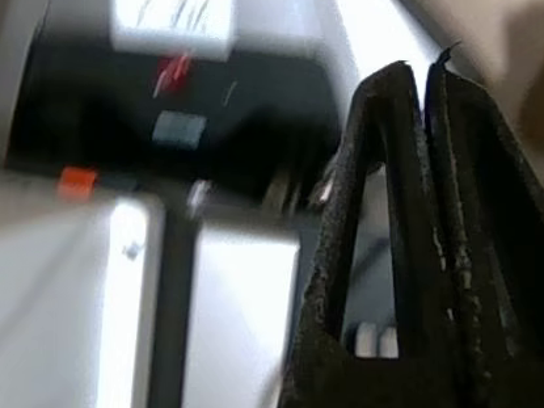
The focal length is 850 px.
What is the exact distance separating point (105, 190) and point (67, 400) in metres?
0.111

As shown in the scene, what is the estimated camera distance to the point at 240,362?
1.457ft

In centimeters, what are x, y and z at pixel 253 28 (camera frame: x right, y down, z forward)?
(-1.5, -14.1, 67.3)

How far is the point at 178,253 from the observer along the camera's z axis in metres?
0.462

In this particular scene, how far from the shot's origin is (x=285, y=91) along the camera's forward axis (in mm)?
675

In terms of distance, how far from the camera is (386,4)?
617 mm

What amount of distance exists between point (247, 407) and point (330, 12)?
32.1 centimetres

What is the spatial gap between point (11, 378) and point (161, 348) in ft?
0.305

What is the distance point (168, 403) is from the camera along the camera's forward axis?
1.544 ft

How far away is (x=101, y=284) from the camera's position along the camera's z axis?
45.4cm

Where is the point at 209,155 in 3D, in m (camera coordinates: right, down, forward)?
(-0.052, -0.041, 0.709)

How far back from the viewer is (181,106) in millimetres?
708

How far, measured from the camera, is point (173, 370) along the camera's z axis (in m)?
0.468

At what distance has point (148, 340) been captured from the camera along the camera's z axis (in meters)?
0.471

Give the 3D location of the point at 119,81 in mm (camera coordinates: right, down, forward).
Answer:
(-129, -104, 724)

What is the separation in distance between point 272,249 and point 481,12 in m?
0.493
